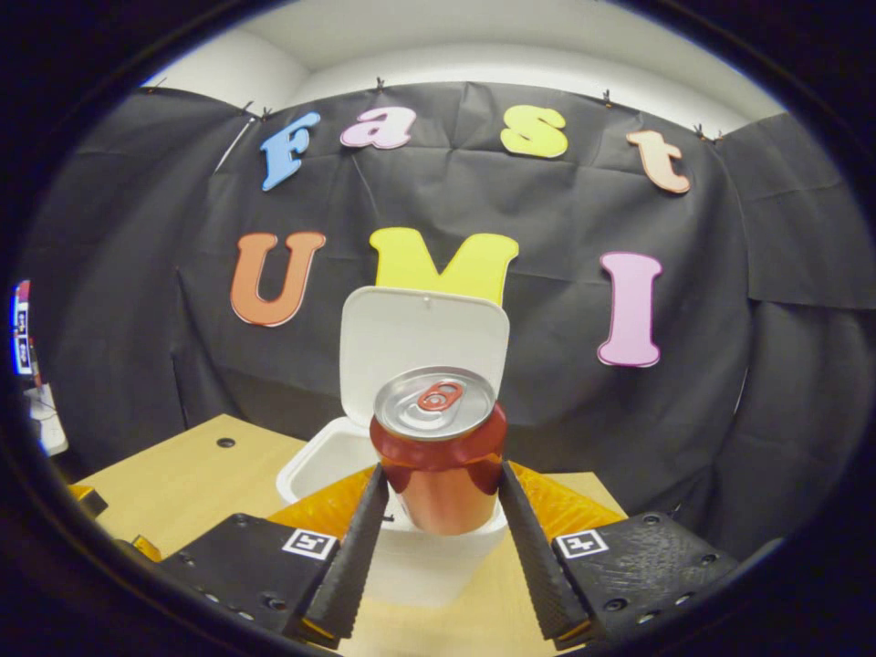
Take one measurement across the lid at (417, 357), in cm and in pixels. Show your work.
Actual span: about 19.5 cm
Edge pixels: (339, 355), (503, 361)
Apparent span = sqrt((503 - 339)^2 + (361 - 355)^2) = 164 px
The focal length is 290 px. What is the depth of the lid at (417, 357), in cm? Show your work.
Depth = focal length * actual span / apparent span = 290 * 19.5 / 164 = 34.5 cm
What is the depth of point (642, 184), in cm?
54.5
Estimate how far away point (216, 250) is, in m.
0.666
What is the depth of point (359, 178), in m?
0.667
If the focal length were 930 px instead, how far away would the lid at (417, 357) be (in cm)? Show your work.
Depth = focal length * actual span / apparent span = 930 * 19.5 / 164 = 110.6 cm
